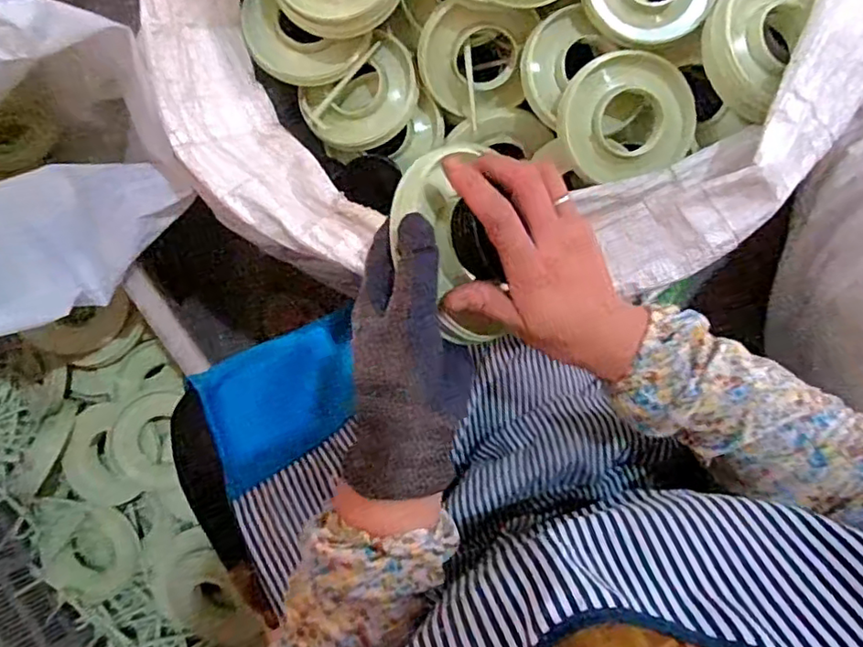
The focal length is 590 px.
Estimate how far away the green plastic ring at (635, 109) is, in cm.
57.9
